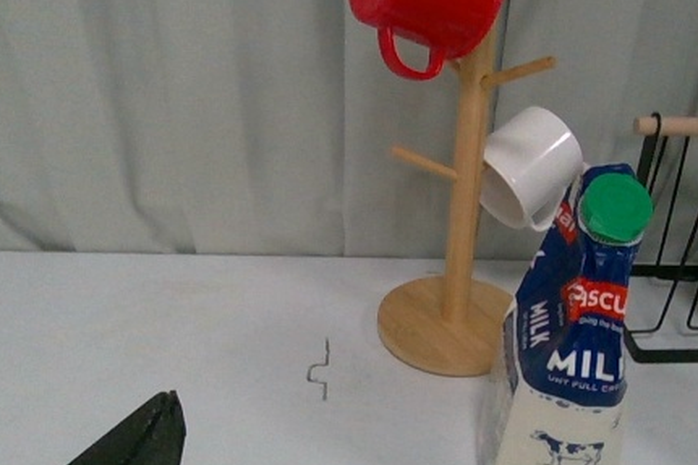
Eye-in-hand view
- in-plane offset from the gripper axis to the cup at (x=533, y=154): right by 10 centimeters, down by 10 centimeters
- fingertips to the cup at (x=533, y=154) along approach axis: 36 centimeters
